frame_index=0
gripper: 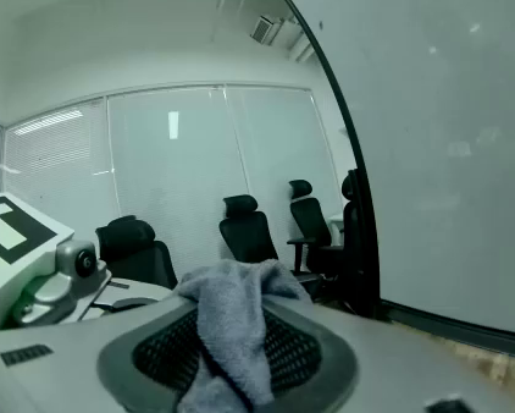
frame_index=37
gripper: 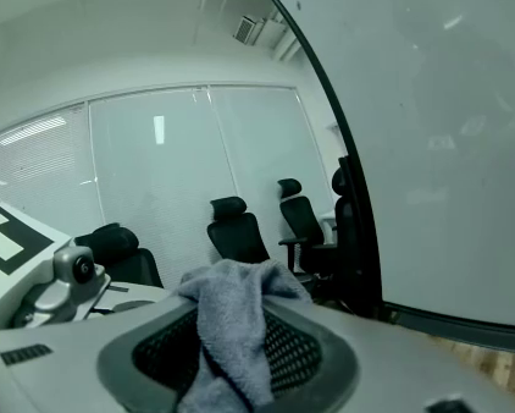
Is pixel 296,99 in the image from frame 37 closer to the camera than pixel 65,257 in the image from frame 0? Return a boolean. false
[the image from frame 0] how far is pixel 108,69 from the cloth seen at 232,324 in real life 226.1 cm
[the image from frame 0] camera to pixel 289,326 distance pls 7.2 cm
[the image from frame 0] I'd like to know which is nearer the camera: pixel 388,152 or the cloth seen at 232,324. the cloth seen at 232,324
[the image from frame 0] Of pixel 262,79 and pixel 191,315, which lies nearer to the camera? pixel 191,315
